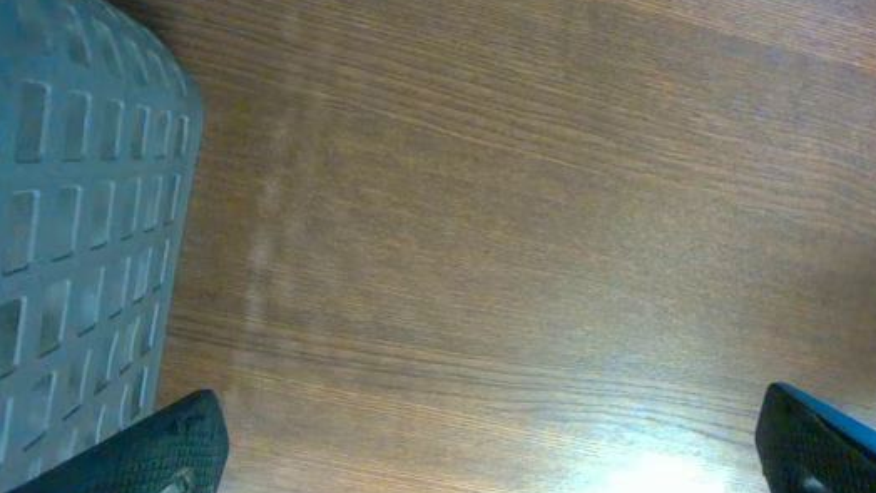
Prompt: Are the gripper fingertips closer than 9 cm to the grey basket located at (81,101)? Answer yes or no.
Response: no

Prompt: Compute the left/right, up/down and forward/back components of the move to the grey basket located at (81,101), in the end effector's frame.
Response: left by 15.6 cm; up by 2.5 cm; forward by 13.1 cm

